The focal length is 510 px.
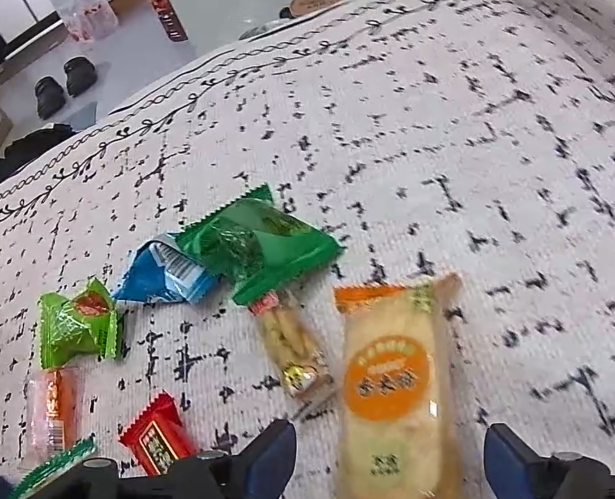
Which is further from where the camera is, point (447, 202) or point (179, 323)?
point (179, 323)

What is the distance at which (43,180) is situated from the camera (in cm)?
40.7

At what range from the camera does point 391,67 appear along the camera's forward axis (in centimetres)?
30.0

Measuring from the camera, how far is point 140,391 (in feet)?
0.75

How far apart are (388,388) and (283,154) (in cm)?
17.6

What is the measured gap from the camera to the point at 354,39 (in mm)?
335

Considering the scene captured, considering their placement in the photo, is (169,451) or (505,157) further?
(505,157)

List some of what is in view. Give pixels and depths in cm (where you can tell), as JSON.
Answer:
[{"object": "clear nut packet", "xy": [294, 347]}, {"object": "dark green packet", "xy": [256, 243], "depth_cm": 21.5}, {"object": "blue packet", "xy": [162, 274], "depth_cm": 24.2}, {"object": "orange rice-cracker packet", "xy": [397, 406], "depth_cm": 13.2}, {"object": "light green packet", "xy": [79, 323], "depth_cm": 24.2}, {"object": "red packet", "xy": [155, 437], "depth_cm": 19.0}]

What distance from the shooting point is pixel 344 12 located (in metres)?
0.37

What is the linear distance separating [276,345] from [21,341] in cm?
19.9

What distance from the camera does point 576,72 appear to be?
0.783 ft

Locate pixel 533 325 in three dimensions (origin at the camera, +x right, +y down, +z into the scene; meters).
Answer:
(0.080, 0.026, 0.169)

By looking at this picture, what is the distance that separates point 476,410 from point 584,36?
9.08 inches

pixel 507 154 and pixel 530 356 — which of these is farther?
pixel 507 154

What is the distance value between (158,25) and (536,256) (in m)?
2.00

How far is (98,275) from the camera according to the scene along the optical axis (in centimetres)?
29.5

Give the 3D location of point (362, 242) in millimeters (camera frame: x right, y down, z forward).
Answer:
(24, -3, 226)

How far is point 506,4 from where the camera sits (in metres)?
0.30
